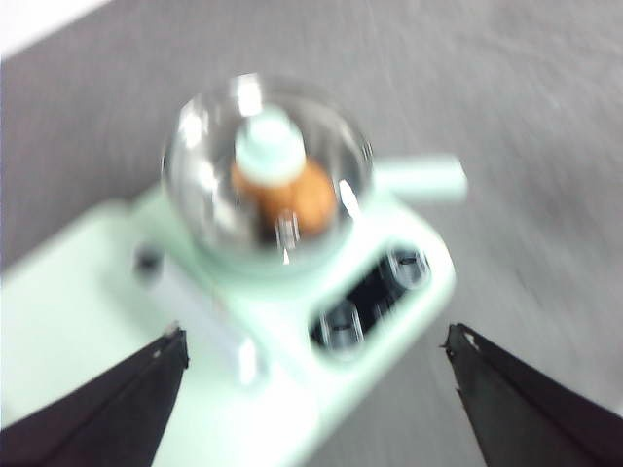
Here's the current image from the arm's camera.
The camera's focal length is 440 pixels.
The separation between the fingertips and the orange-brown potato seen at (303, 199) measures 21 cm.
